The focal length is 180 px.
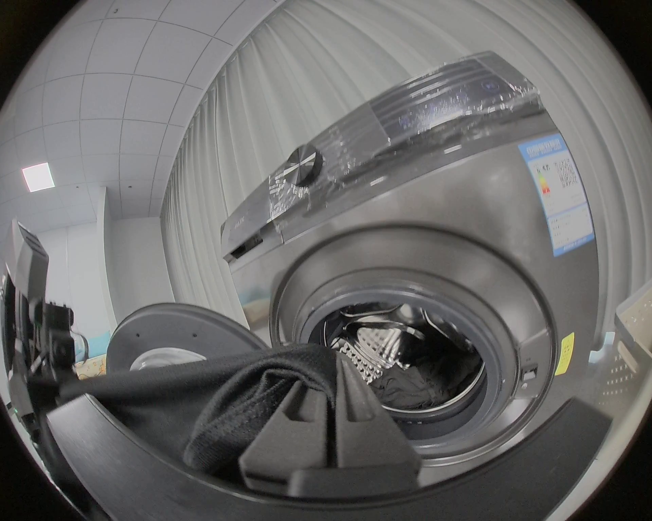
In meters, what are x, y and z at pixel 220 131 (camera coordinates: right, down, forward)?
(-0.863, -1.058, 1.113)

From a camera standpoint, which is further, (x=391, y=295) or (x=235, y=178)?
(x=235, y=178)

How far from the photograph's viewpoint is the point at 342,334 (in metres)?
0.582

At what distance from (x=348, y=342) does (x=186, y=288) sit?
2.418m

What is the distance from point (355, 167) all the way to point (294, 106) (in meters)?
0.893

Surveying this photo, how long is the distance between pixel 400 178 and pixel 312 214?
0.114 meters

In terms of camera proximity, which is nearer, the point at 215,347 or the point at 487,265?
the point at 487,265

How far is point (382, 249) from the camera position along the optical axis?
0.191m

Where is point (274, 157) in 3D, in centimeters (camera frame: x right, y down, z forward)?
(-26.8, -53.0, 81.9)

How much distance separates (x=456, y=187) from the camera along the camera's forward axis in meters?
0.133

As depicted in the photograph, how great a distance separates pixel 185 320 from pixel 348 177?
13.86 inches

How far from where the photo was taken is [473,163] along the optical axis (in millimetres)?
119

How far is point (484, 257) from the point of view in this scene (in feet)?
0.434

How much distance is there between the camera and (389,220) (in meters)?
0.176

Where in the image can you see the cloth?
(224, 400)

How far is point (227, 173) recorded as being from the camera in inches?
42.05

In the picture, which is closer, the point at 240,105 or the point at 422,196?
the point at 422,196

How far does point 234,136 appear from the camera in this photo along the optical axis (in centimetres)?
99.8
